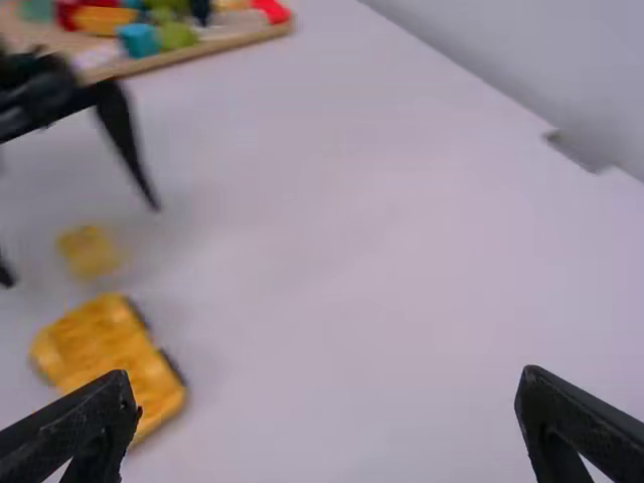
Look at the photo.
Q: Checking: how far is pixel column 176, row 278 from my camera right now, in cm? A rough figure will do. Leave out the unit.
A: 29
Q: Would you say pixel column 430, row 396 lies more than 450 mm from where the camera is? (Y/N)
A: N
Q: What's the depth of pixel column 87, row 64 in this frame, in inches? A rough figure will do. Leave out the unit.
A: 18
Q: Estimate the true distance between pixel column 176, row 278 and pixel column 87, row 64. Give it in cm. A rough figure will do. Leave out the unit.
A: 32
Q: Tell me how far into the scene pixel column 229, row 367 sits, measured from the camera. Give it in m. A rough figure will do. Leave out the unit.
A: 0.25
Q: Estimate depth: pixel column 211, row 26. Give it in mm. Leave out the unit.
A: 502
